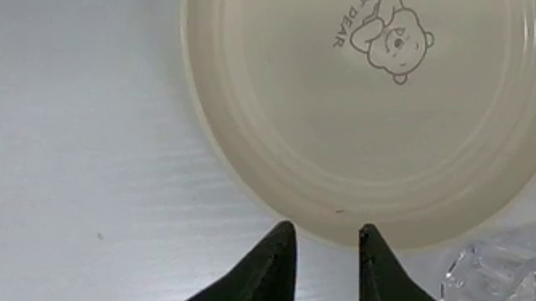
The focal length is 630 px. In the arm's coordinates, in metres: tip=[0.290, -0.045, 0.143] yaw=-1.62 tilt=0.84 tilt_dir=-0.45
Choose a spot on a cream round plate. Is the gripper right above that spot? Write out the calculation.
Cream round plate: pixel (385, 7)
Where the gripper would land: (224, 172)
Gap right in the picture ≈ 0.080 m
Gap up in the picture ≈ 0.070 m
Picture right, in the arm's axes = (cos(yaw), sin(yaw)) = (cos(-1.62), sin(-1.62)) = (-0.049, -0.999)
Picture up, in the arm's axes = (-sin(yaw), cos(yaw)) = (0.999, -0.049)
Move = gap right · picture right + gap up · picture up = 0.080 · (-0.049, -0.999) + 0.070 · (0.999, -0.049) = (0.066, -0.083) m
Goal = tip + move = (0.290, -0.045) + (0.066, -0.083) = (0.356, -0.128) m
Length of the move = √(0.066² + (-0.083)²) = 0.106 m
Lined up (within 0.02 m)? 0.106 ≥ 0.02, so no
